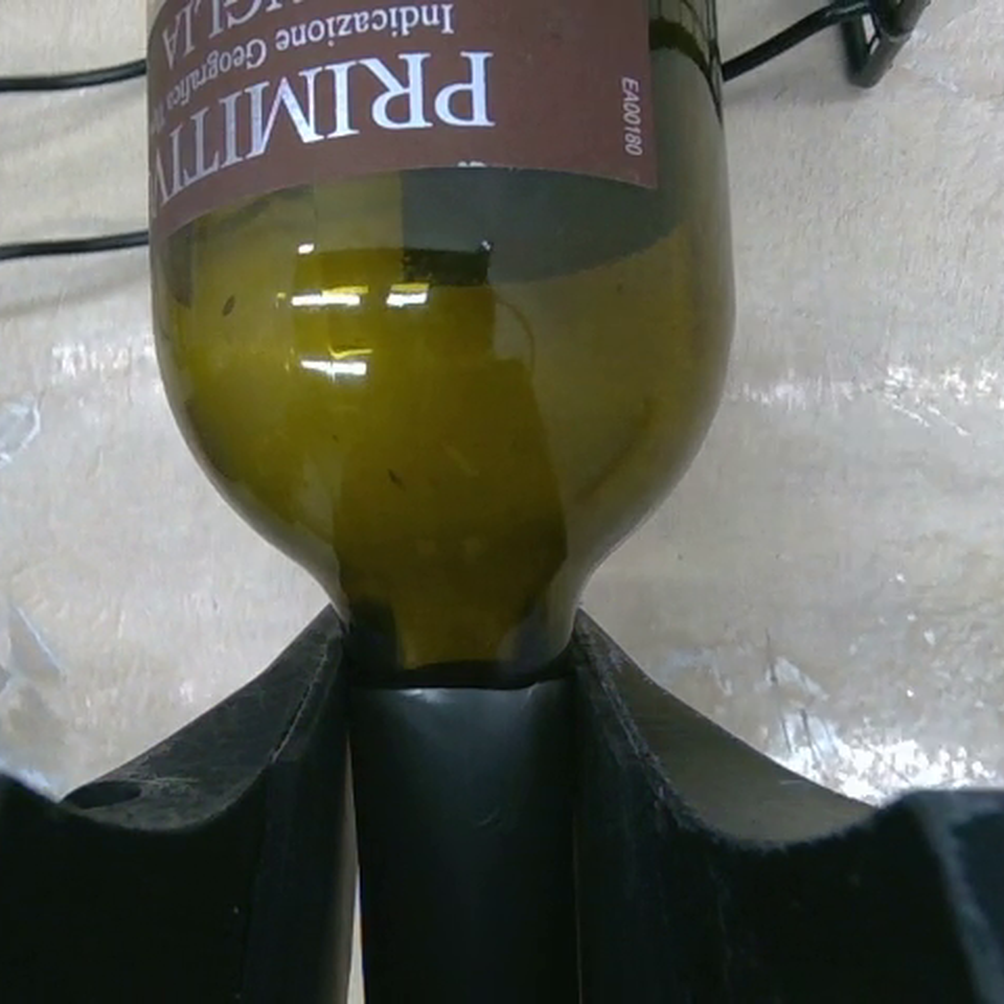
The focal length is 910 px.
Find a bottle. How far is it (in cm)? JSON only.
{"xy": [444, 214], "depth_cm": 8.7}
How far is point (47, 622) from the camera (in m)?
0.221
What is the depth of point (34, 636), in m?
0.222
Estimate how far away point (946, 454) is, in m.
0.177
